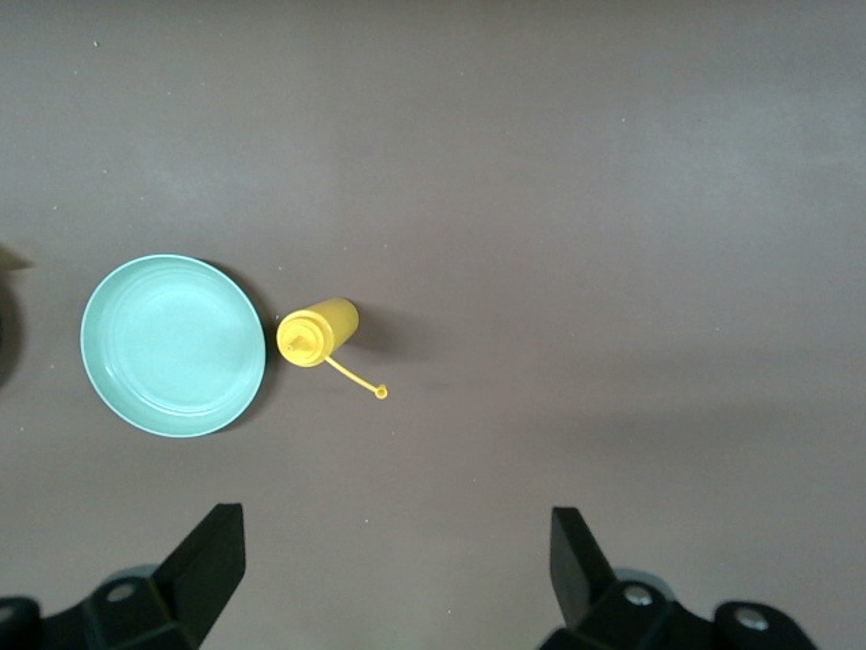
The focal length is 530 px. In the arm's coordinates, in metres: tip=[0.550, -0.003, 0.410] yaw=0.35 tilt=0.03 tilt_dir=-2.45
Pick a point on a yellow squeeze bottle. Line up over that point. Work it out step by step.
Yellow squeeze bottle: pixel (311, 332)
Going straight down, the gripper lands at: (432, 335)
Error right in the image ≈ -0.095 m
Error up in the image ≈ 0.024 m
Image right, in the arm's axes = (cos(yaw), sin(yaw)) = (cos(0.35), sin(0.35)) = (0.939, 0.343)
Image up, in the arm's axes = (-sin(yaw), cos(yaw)) = (-0.343, 0.939)
Move = error right × image right + error up × image up = -0.095 × (0.939, 0.343) + 0.024 × (-0.343, 0.939) = (-0.097, -0.010) m
Goal = tip + move = (0.550, -0.003) + (-0.097, -0.010) = (0.453, -0.013) m
Distance to move = √((-0.097)² + (-0.010)²) = 0.098 m
Lined up before the move (within 0.02 m)? 0.098 ≥ 0.02, so no
